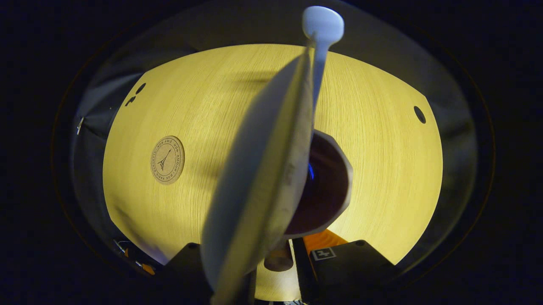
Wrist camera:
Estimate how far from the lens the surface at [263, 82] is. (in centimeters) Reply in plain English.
That's 20.5 cm.
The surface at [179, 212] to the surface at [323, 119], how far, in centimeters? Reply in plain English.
~28.9 cm
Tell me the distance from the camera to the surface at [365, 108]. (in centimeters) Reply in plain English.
I'd estimate 18.7 cm.
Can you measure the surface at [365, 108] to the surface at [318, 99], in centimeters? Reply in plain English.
Somewhere around 9.3 cm.
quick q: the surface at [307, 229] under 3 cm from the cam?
no
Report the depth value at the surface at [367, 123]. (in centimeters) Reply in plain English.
18.2 cm, roughly.
